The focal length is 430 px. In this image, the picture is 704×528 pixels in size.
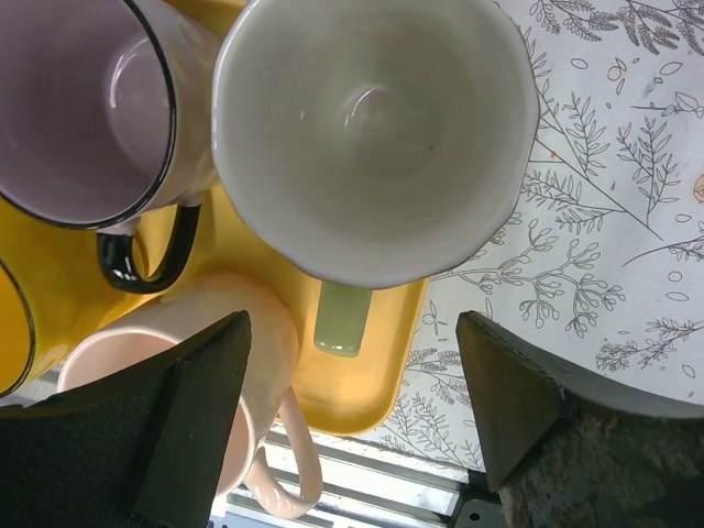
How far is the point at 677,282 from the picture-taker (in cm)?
21.9

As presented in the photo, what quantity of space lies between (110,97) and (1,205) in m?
0.074

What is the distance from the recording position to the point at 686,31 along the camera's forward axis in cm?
18.7

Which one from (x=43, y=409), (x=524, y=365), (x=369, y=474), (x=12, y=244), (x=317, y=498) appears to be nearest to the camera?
(x=43, y=409)

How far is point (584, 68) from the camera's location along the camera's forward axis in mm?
197

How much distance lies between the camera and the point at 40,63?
0.175 m

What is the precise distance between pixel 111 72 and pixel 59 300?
11.5cm

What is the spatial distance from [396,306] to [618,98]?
0.485 feet

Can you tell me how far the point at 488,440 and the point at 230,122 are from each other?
11.0 centimetres

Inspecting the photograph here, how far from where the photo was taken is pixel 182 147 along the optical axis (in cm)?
14.8

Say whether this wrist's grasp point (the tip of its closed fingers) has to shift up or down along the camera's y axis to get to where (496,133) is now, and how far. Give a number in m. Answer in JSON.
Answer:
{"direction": "up", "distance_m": 0.053}

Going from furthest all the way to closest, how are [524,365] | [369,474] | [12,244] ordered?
[369,474] > [12,244] > [524,365]

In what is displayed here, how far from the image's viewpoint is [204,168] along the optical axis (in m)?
0.178

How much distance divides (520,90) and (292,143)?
68mm

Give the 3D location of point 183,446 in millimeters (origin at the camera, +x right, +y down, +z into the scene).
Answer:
(-38, 39, 93)

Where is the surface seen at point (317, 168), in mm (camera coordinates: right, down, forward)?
(-13, -34, 145)

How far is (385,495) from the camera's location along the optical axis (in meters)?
0.285

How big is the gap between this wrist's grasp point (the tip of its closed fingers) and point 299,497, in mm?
106

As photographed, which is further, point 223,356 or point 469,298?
point 469,298

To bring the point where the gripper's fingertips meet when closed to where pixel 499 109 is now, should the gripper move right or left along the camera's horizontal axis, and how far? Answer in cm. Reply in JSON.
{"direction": "right", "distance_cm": 3.6}

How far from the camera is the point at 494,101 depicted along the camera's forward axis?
0.107 meters

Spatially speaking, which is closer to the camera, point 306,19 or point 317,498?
point 306,19

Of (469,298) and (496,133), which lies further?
(469,298)

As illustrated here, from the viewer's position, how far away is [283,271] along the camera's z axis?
24.4cm

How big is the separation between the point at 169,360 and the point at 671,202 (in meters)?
0.232

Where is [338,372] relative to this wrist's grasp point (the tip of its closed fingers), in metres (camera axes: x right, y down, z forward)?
(-0.010, 0.044, 0.110)

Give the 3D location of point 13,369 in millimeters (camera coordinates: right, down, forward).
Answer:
(-160, 47, 199)
